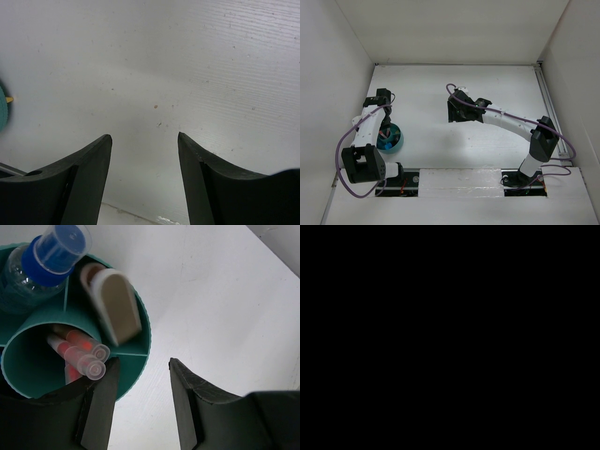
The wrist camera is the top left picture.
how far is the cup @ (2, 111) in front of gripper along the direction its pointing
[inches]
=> Approx. 5.1 inches.
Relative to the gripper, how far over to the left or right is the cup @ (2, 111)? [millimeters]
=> My estimate is 254 millimeters to the left.
